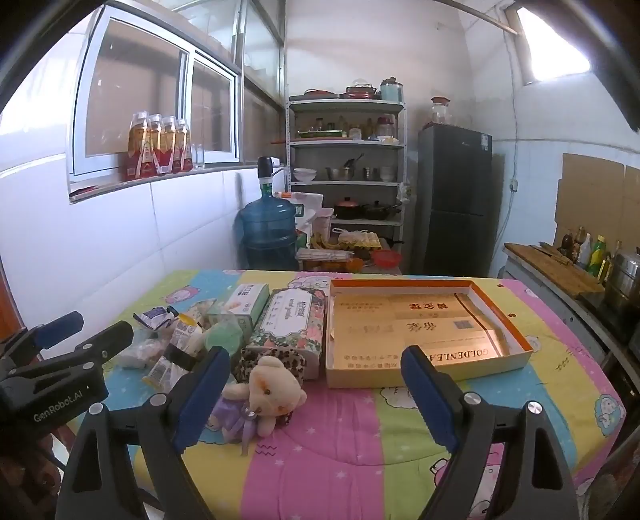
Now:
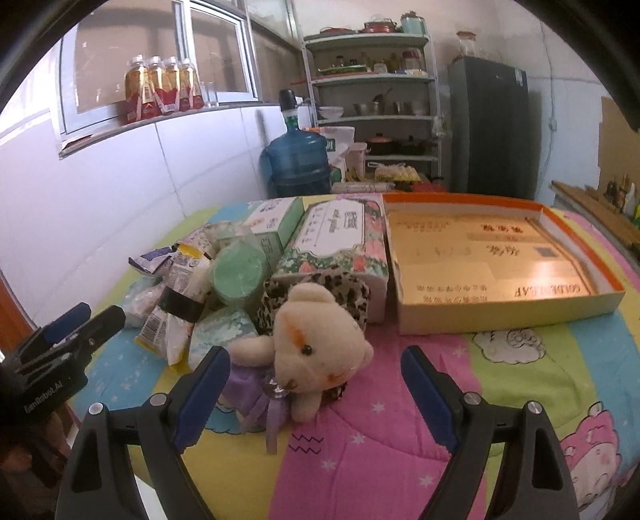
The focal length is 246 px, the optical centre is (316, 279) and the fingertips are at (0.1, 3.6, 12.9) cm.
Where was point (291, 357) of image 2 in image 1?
[258, 395]
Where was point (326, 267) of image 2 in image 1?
[280, 344]
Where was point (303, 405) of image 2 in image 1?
[265, 425]
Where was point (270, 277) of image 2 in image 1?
[245, 347]
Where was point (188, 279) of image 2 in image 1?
[187, 341]
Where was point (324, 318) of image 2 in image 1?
[277, 375]
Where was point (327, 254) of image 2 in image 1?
[282, 335]
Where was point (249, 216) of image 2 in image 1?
[229, 298]
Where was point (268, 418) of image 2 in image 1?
[243, 431]
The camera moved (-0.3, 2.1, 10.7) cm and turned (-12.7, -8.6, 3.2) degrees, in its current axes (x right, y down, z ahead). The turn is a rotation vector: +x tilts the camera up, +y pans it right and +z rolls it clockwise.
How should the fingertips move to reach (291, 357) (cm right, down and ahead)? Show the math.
In image 1: (258, 395)
Lens distortion: too large to triangulate
Estimated depth ≈ 11.6 cm
Right of the camera ≈ -1.3 cm
Down from the camera ≈ 3.9 cm
Offset = (right, down, depth) - fingertips = (-1.3, 3.9, 11.6) - (0.1, 3.6, 12.9) = (-1.4, 0.3, -1.3) cm
Between the fingers? yes
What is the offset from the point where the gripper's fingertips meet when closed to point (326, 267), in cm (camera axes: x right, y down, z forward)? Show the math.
In image 1: (280, 344)
Lens distortion: too large to triangulate
Estimated depth ≈ 17.0 cm
Right of the camera = (x - centre x) × depth / focal length = (326 - 316) × 17.0 / 246 = 0.7 cm
Down from the camera = (y - centre y) × depth / focal length = (267 - 279) × 17.0 / 246 = -0.8 cm
Offset = (right, down, depth) - fingertips = (0.7, -0.8, 17.0) - (0.1, 3.6, 12.9) = (0.6, -4.4, 4.1) cm
Between the fingers? no
